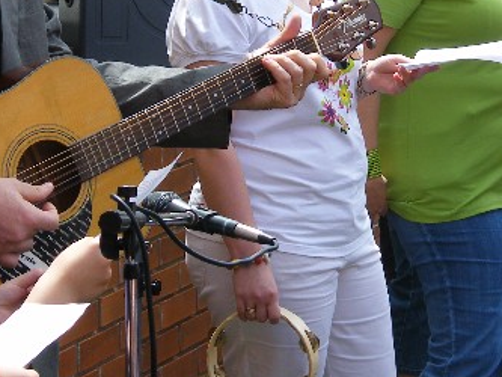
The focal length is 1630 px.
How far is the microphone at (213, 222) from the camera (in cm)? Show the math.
Opposite edges: (138, 205), (277, 241)
Real span across the line of sight ~ 27.0 cm
Span in the image = sqrt((277 - 138)**2 + (241 - 205)**2) = 144 px
Depth = focal length * real span / span in the image = 1630 * 27.0 / 144 = 305.6 cm
